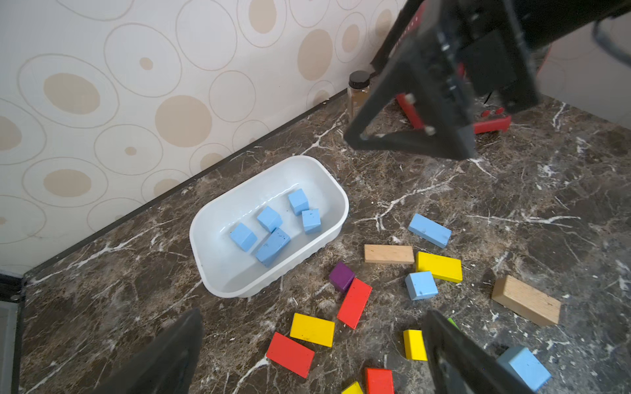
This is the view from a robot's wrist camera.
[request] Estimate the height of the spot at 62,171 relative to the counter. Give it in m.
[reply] 0.117 m
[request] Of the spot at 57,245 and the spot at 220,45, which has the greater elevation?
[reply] the spot at 220,45
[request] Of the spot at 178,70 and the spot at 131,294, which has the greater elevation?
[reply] the spot at 178,70
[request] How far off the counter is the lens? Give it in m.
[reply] 0.366 m
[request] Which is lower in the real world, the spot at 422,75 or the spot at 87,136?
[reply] the spot at 87,136
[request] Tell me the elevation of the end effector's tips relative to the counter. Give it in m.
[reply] 0.260 m
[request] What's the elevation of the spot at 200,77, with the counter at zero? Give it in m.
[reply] 0.156 m
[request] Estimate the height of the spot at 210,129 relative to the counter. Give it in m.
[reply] 0.058 m
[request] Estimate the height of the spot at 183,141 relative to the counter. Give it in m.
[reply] 0.062 m
